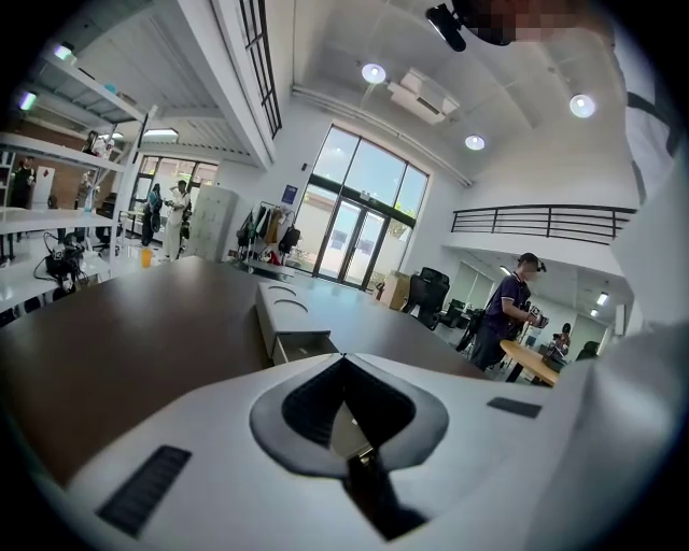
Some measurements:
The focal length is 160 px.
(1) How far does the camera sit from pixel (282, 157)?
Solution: Approximately 352.3cm.
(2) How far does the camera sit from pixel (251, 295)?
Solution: Approximately 50.6cm.
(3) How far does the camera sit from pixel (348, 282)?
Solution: Approximately 502.0cm.
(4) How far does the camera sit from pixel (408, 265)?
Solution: Approximately 504.9cm.
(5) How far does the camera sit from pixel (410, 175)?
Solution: Approximately 467.8cm.
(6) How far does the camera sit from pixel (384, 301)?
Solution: Approximately 450.3cm.
